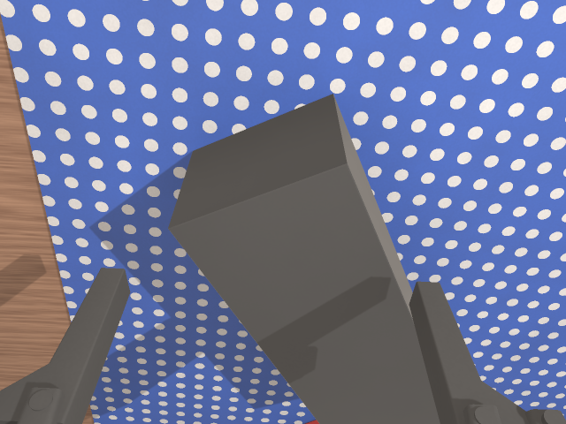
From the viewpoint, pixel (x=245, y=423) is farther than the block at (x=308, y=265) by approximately 6.0 in.
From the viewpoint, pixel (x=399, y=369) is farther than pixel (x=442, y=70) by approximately 1.0 in.
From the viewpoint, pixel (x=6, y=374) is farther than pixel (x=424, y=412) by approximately 2.8 in.
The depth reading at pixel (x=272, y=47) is 5.9 in.
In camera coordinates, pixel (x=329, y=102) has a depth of 6.1 in.
